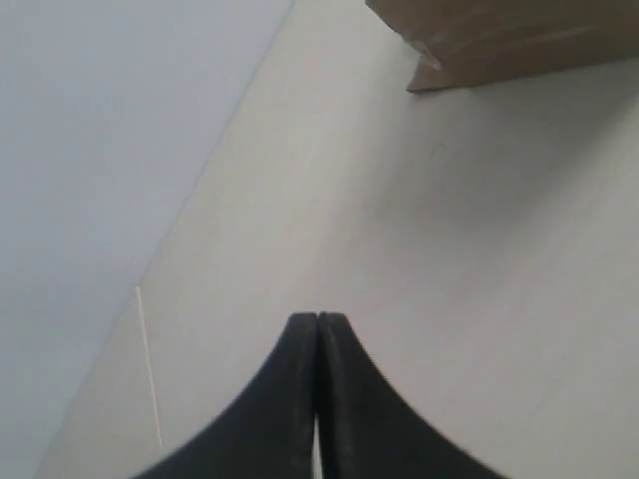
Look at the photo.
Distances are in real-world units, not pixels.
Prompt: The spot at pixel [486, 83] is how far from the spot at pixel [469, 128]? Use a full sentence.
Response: The real-world distance between the spot at pixel [469, 128] and the spot at pixel [486, 83] is approximately 3 centimetres.

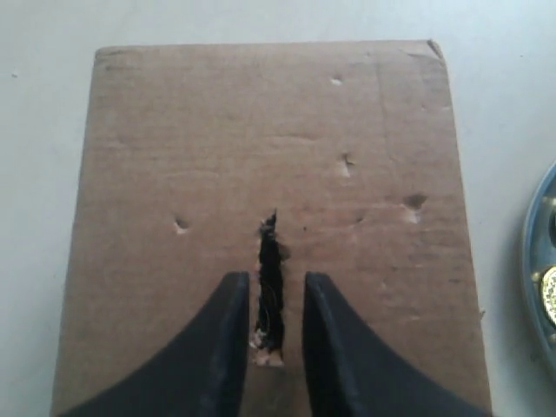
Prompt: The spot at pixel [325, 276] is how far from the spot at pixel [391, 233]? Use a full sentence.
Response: The real-world distance between the spot at pixel [391, 233] and the spot at pixel [325, 276] is approximately 4 centimetres.

